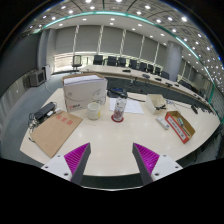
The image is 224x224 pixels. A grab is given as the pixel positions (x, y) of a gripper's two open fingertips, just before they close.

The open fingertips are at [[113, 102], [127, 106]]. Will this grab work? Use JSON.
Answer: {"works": true}

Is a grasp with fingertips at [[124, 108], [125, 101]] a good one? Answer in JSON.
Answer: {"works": true}

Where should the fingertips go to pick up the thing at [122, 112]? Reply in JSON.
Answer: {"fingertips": [[114, 102], [126, 105]]}

